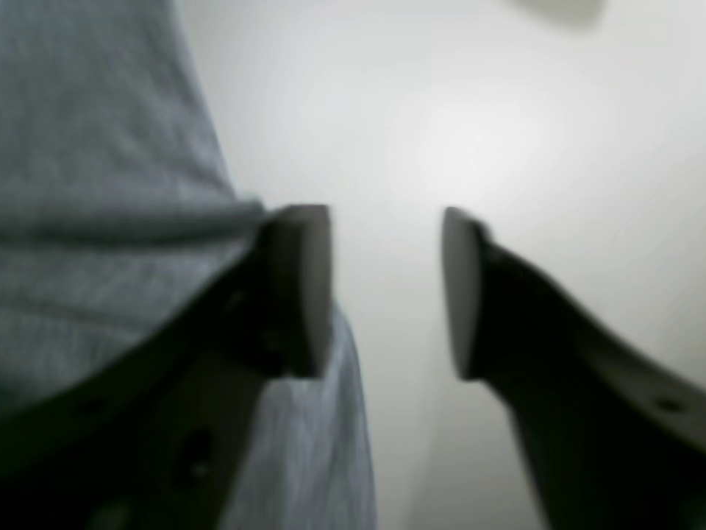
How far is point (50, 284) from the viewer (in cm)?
17.3

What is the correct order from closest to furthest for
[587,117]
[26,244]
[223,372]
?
[223,372], [26,244], [587,117]

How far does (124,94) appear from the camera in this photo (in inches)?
7.40

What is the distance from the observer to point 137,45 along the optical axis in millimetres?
192

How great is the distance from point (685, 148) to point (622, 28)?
0.435ft

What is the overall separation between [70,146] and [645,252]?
1.339 feet

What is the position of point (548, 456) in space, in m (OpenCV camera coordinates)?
(0.036, 0.035, 0.070)

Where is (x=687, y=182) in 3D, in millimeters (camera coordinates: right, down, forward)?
(329, -82, 368)

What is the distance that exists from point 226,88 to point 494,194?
0.179 metres

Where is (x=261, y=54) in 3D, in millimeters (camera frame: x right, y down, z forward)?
(-47, -110, 216)

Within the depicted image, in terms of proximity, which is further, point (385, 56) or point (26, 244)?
point (385, 56)

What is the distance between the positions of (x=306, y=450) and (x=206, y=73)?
0.194m

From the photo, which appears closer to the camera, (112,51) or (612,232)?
(112,51)

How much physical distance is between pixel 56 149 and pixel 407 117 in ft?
0.584

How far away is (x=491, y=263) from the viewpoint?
8.4 cm

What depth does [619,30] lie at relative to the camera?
345 mm

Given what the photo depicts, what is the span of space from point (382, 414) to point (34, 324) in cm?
16.5

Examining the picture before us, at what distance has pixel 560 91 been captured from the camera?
30.7cm

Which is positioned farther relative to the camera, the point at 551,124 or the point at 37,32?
the point at 551,124

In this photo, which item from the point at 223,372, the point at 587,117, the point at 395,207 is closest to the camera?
the point at 223,372

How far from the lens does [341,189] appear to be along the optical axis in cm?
22.8

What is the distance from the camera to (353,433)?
0.717 feet

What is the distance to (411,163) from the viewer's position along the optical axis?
9.76 inches
